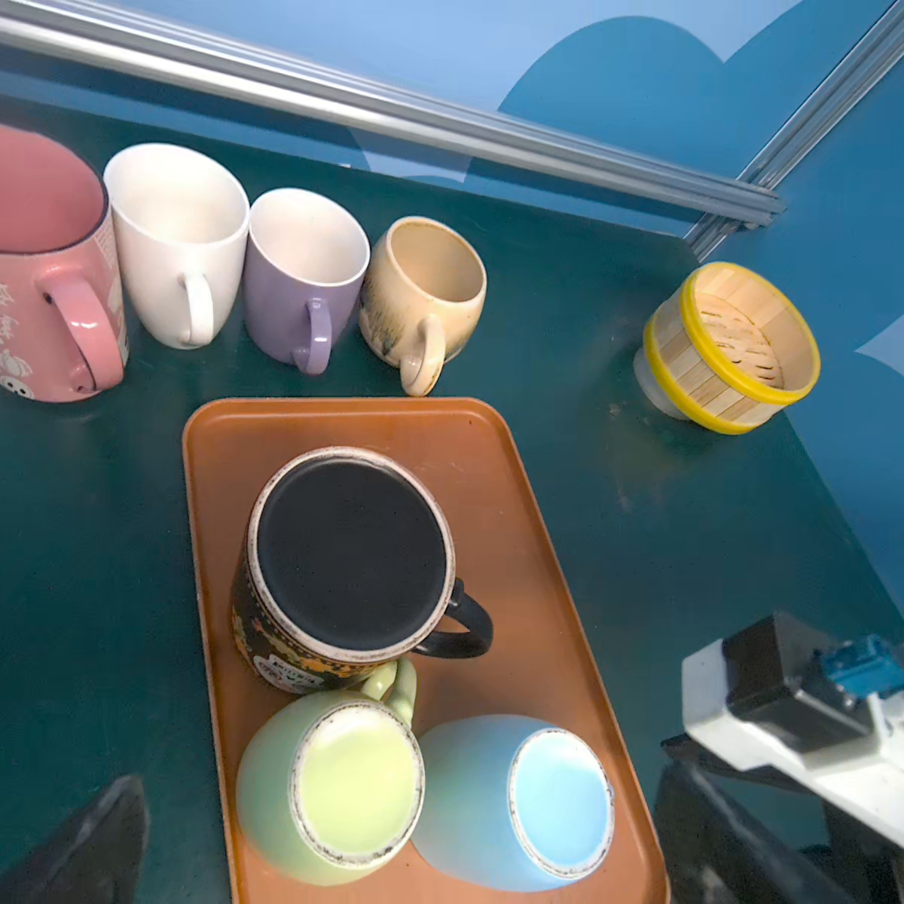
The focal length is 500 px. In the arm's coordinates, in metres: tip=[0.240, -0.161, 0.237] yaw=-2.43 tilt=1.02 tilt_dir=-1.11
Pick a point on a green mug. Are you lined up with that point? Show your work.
Green mug: at (337, 791)
Spot straight below the gripper: (277, 782)
Offset right in the picture: about 0.022 m
Offset up in the picture: about -0.003 m
Picture right, in the arm's axes = (cos(yaw), sin(yaw)) = (cos(-2.43), sin(-2.43)) = (-0.757, -0.653)
Picture up, in the arm's axes = (-sin(yaw), cos(yaw)) = (0.653, -0.757)
Move = offset right * picture right + offset up * picture up = 0.022 * (-0.757, -0.653) + (-0.003) * (0.653, -0.757) = (-0.019, -0.012) m
Goal = tip + move = (0.240, -0.161) + (-0.019, -0.012) = (0.221, -0.173) m
Distance to move = sqrt((-0.019)^2 + (-0.012)^2) = 0.022 m
Lined up (within 0.02 m)? 0.022 >= 0.02, so no
